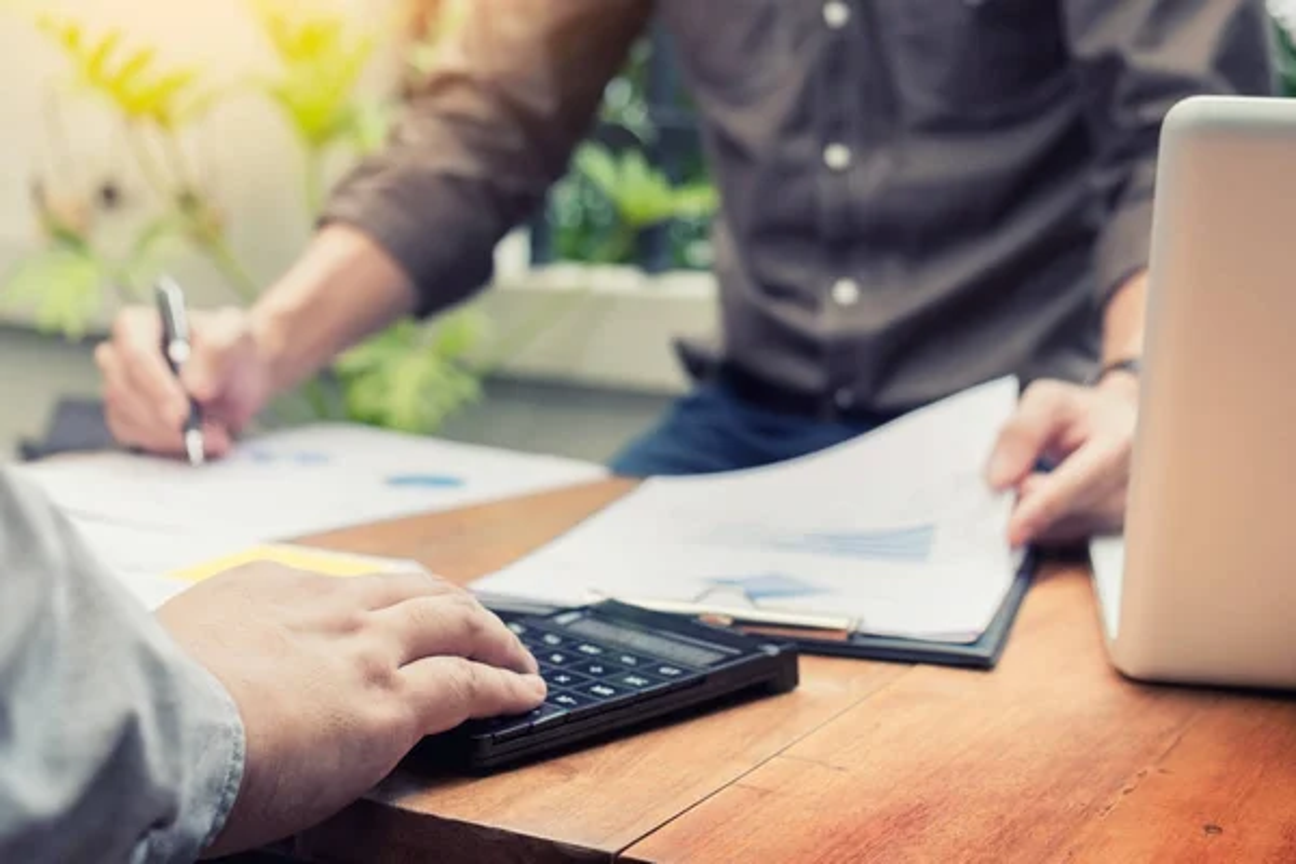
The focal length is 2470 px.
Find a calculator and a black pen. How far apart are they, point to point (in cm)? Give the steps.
Calculator: pixel (612, 679), depth ~ 101.3 cm
Black pen: pixel (180, 359), depth ~ 153.0 cm
Difference in the image plane ~ 31.1 cm
Depth difference = 153.0 - 101.3 = 51.7 cm
Straight-line distance = sqrt(difference in the image plane**2 + depth difference**2) = sqrt(31.1**2 + 51.7**2) = 60.3 cm
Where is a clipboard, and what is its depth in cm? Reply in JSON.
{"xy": [862, 642], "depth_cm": 110.7}
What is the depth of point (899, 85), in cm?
173.3
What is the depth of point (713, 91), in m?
1.856
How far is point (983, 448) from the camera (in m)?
1.316
